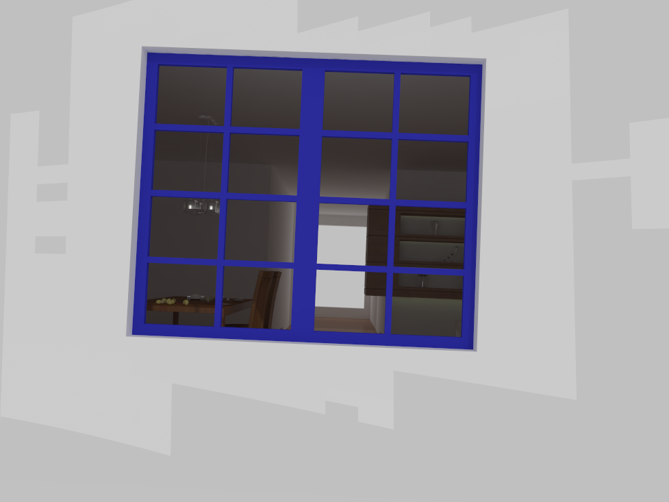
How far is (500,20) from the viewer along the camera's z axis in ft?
9.77

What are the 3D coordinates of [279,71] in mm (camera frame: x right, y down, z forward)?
(-400, -1294, 4381)

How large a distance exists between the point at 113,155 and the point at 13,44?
0.75 m

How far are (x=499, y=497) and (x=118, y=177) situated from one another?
2.41 m

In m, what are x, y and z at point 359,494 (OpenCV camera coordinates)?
(0.12, 1.16, 2.90)

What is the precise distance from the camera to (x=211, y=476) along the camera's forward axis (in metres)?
2.92

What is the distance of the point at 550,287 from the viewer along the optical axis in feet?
9.60

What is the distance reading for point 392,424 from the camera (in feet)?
9.55

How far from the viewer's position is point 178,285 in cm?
818

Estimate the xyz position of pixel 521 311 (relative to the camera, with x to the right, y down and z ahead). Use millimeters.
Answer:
(901, 290, 2923)

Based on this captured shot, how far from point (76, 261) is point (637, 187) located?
2753 millimetres

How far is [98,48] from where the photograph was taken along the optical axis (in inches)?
119

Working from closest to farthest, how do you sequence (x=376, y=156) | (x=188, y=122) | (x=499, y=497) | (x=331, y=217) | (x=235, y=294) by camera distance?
(x=499, y=497)
(x=188, y=122)
(x=376, y=156)
(x=235, y=294)
(x=331, y=217)

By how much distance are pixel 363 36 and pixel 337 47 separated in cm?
14

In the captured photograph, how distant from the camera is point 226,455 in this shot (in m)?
2.92

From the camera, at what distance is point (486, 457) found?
2.90 metres

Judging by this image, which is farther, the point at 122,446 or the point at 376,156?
the point at 376,156

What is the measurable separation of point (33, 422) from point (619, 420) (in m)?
2.82

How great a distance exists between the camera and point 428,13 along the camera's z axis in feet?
9.80

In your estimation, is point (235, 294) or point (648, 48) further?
point (235, 294)

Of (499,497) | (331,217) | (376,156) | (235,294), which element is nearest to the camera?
(499,497)

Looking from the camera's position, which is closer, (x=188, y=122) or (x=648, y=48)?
(x=648, y=48)

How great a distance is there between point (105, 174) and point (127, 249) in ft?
1.27
